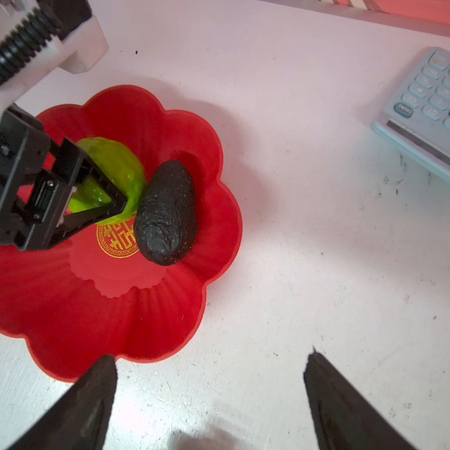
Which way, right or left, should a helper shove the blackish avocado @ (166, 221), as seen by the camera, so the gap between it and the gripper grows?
left
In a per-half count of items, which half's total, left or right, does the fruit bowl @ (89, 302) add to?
left
